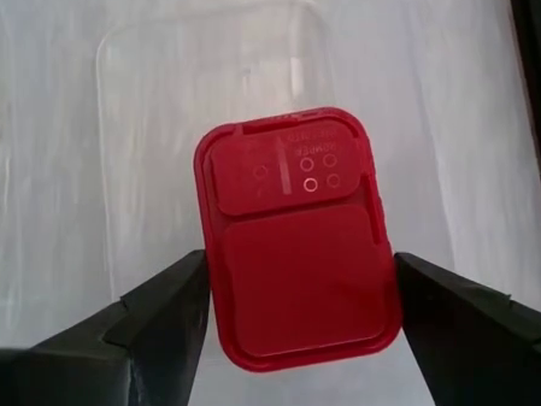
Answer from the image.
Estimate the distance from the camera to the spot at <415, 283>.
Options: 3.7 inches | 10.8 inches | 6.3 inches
3.7 inches
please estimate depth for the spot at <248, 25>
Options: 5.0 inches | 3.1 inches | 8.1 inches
8.1 inches
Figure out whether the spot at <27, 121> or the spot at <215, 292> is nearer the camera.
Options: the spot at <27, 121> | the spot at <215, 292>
the spot at <215, 292>
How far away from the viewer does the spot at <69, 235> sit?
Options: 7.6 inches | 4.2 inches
7.6 inches
